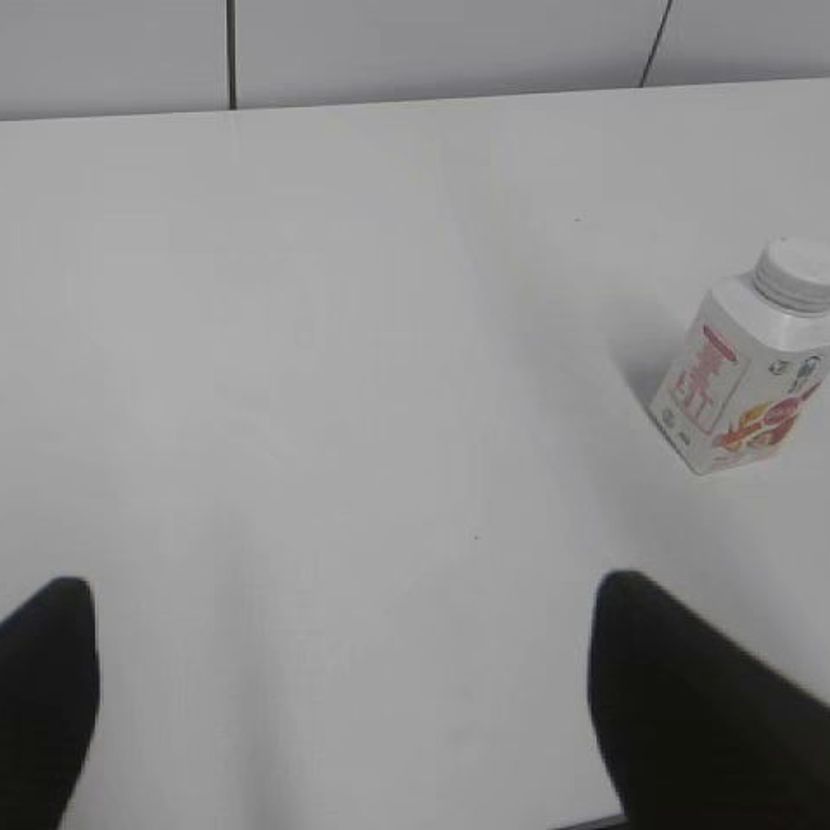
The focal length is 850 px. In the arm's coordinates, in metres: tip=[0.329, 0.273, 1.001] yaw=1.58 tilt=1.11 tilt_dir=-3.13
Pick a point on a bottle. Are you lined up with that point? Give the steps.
Bottle: at (740, 389)
Spot straight below the gripper: below the picture
Offset right in the picture ~ 0.194 m
Offset up in the picture ~ 0.221 m
Picture right, in the arm's axes = (cos(yaw), sin(yaw)) = (cos(1.58), sin(1.58)) = (-0.009, 1.000)
Picture up, in the arm's axes = (-sin(yaw), cos(yaw)) = (-1.000, -0.009)
Move = offset right * picture right + offset up * picture up = 0.194 * (-0.009, 1.000) + 0.221 * (-1.000, -0.009) = (-0.223, 0.192) m
Goal = tip + move = (0.329, 0.273) + (-0.223, 0.192) = (0.106, 0.465) m
Length of the move = sqrt((-0.223)**2 + 0.192**2) = 0.294 m
Lined up (within 0.02 m)? 0.294 >= 0.02, so no
